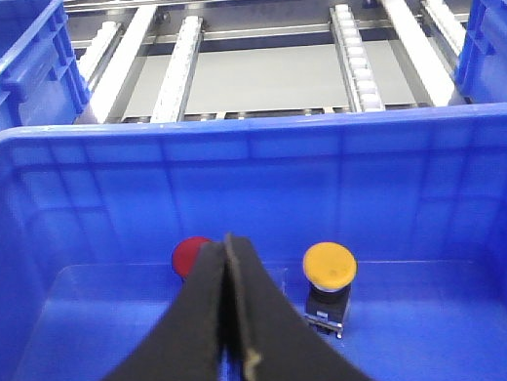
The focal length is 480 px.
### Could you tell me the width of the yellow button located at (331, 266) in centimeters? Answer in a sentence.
In reality, the yellow button located at (331, 266) is 3.8 cm wide.

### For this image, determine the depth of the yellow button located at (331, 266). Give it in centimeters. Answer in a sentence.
The yellow button located at (331, 266) sits 35.7 cm from the camera.

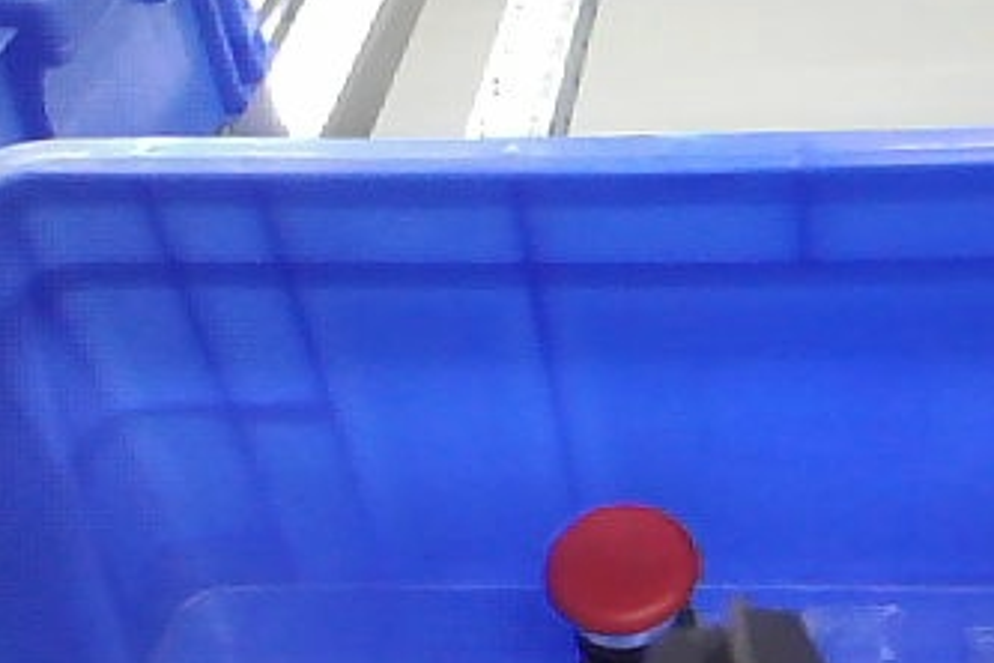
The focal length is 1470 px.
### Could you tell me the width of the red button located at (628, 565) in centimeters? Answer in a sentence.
In reality, the red button located at (628, 565) is 3.8 cm wide.

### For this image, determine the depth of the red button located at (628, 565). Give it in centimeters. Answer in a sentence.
The red button located at (628, 565) sits 36.8 cm from the camera.

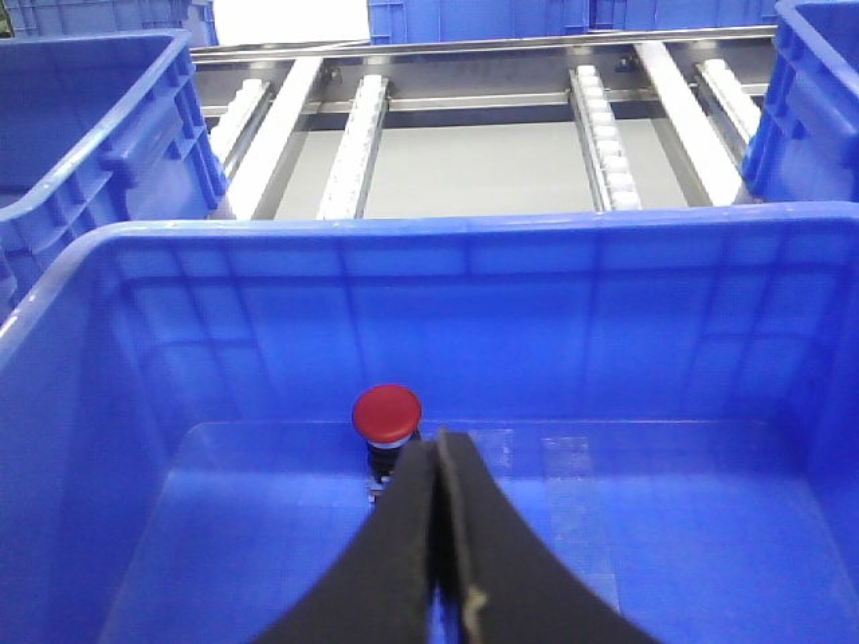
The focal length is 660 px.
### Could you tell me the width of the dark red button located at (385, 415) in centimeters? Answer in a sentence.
In reality, the dark red button located at (385, 415) is 3.8 cm wide.

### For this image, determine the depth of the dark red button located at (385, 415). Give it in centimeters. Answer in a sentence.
The dark red button located at (385, 415) sits 36.7 cm from the camera.

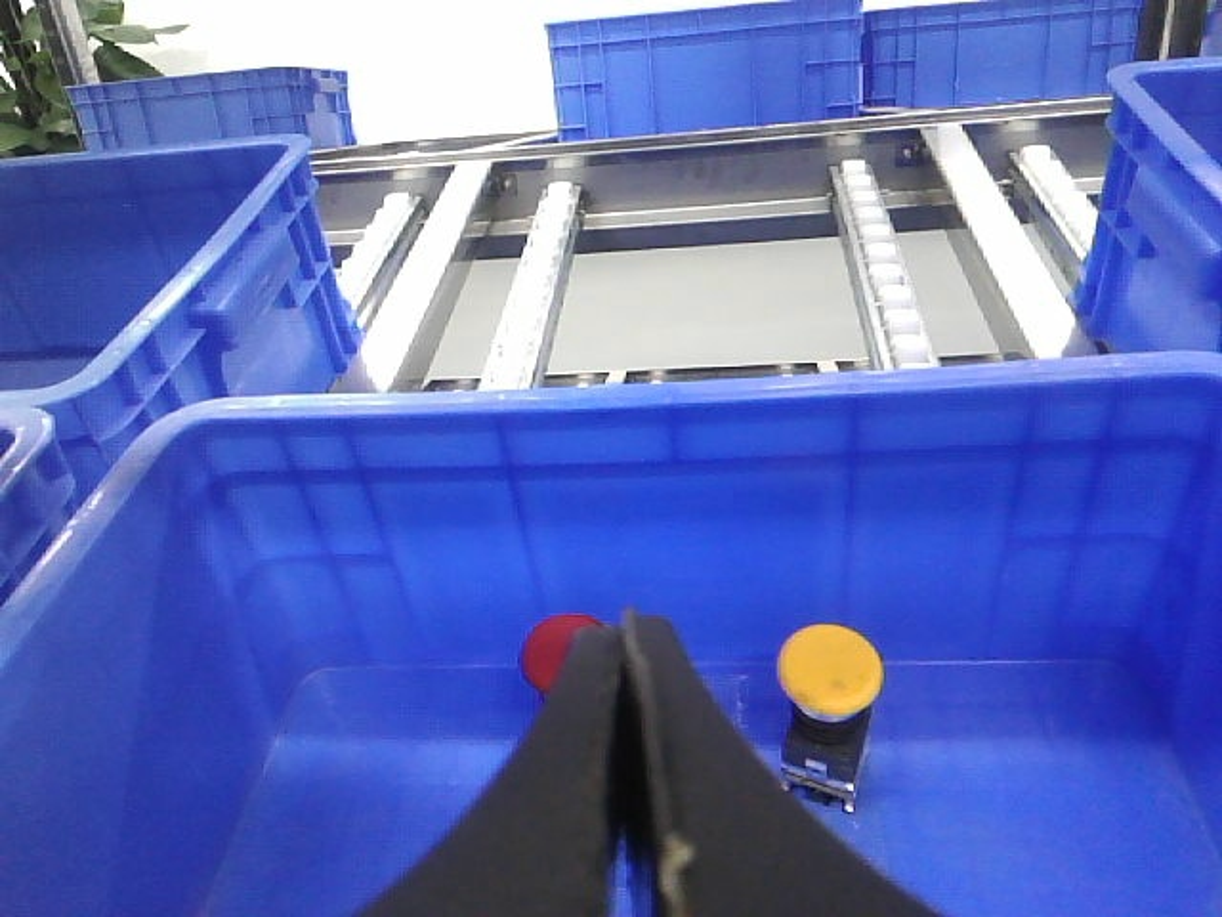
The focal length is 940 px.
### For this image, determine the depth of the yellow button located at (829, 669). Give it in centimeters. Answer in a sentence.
The yellow button located at (829, 669) sits 35.8 cm from the camera.

